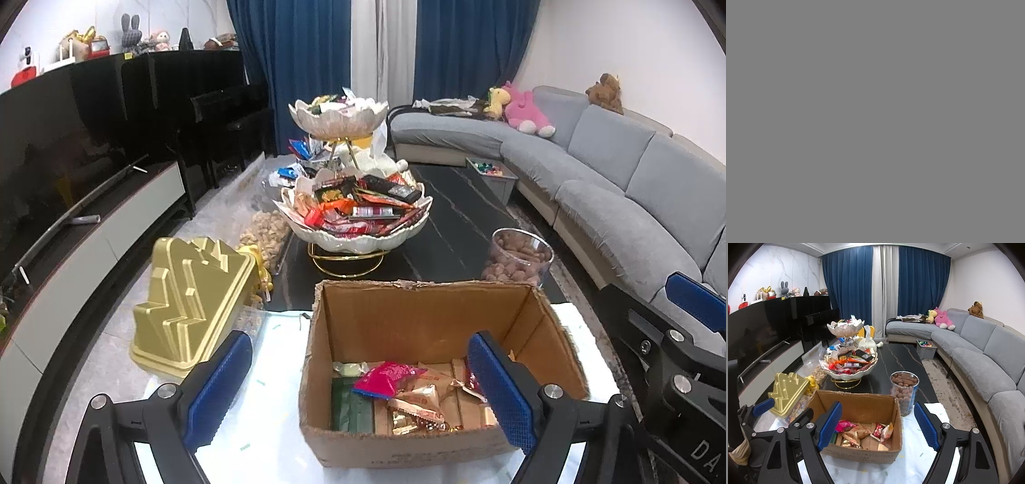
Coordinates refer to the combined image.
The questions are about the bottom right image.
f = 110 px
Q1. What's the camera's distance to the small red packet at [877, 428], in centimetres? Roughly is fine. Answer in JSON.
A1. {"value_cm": 32}

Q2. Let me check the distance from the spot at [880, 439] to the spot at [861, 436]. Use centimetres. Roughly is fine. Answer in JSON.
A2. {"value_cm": 6}

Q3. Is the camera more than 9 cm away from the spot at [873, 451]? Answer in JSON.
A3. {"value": true}

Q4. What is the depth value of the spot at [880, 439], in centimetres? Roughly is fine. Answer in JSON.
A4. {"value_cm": 29}

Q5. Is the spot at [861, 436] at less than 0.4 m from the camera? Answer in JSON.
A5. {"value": true}

